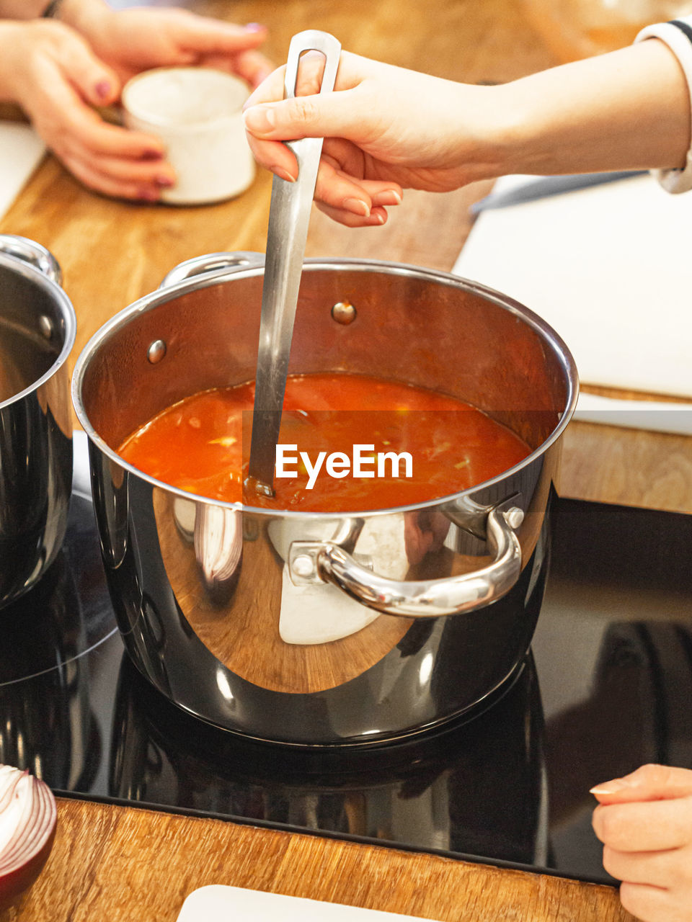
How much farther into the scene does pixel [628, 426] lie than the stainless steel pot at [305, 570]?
about 0.271 meters

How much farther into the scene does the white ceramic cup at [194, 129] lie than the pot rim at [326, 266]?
about 0.265 meters

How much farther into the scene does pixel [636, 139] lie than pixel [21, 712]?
about 0.160 meters

